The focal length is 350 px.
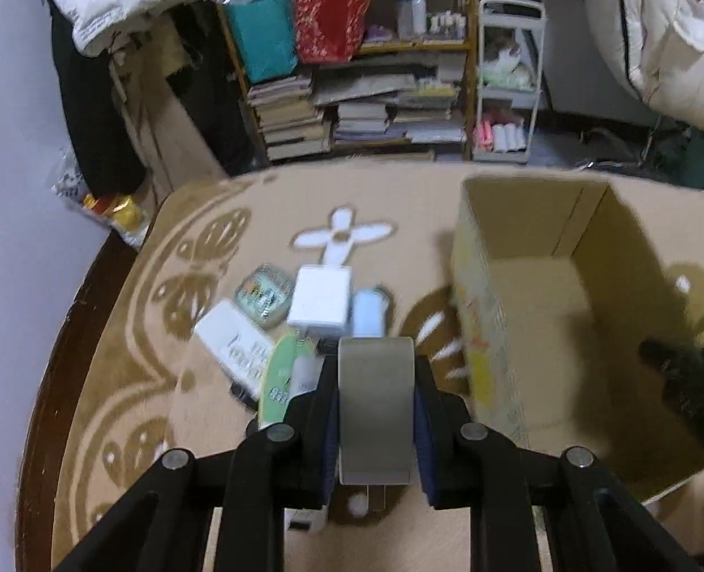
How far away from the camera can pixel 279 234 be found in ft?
1.352

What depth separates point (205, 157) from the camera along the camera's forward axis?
38.35 inches

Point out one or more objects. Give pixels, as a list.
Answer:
- dark wood floor (69,366)

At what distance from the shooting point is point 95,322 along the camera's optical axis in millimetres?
983

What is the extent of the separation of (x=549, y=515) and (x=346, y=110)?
1.099 meters

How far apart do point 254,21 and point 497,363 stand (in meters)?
0.935

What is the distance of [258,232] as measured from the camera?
0.423 meters

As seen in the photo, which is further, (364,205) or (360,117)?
(360,117)

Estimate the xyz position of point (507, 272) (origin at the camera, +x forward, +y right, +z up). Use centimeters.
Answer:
(32.2, 15.4, 1.3)

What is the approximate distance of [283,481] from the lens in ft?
0.224

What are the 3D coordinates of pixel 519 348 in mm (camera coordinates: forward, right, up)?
(280, 147, -56)

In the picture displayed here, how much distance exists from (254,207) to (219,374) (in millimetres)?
238

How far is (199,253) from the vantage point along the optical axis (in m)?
0.436

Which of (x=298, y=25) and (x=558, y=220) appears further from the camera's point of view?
(x=298, y=25)

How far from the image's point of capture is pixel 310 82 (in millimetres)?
885

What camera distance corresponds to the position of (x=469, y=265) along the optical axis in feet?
0.785

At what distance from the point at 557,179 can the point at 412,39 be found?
33.25 inches
